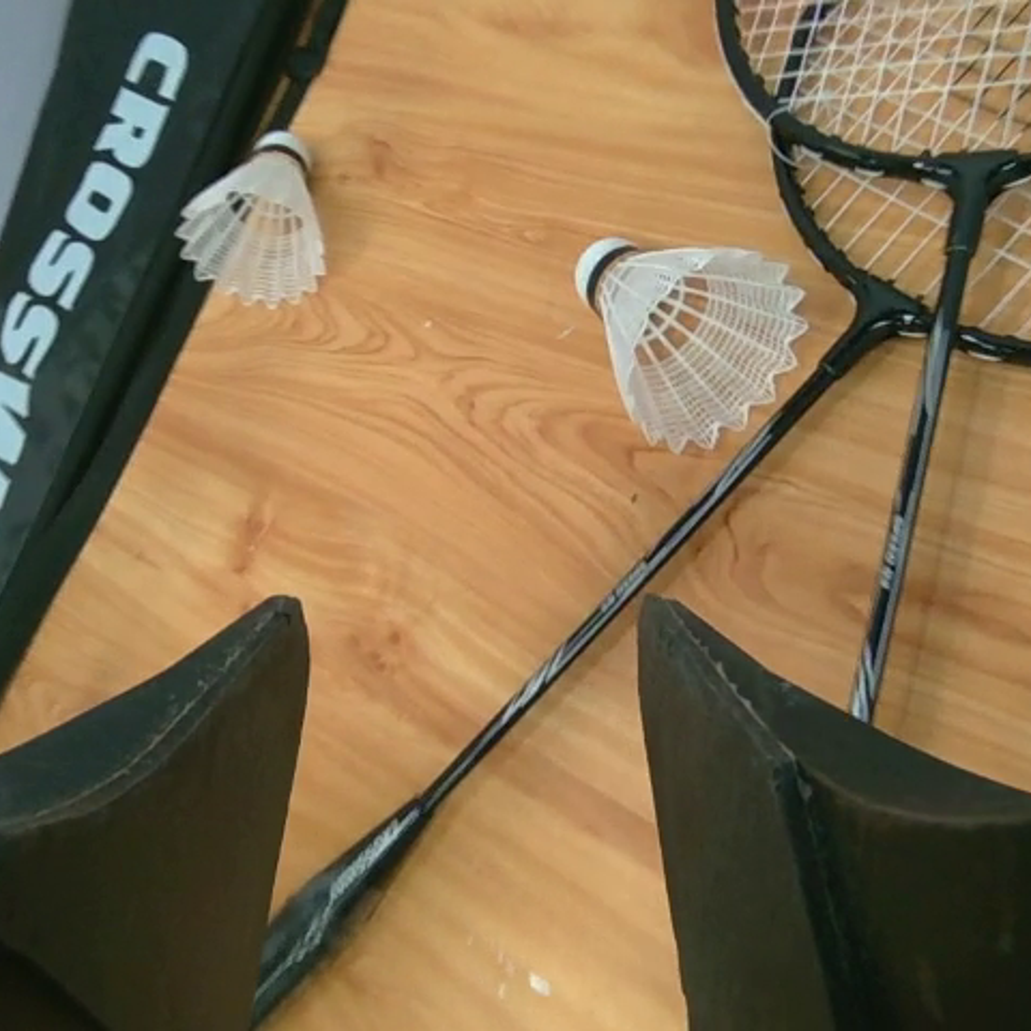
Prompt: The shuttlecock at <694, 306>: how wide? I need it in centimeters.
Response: 6 centimeters

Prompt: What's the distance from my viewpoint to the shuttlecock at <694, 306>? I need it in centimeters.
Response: 28 centimeters

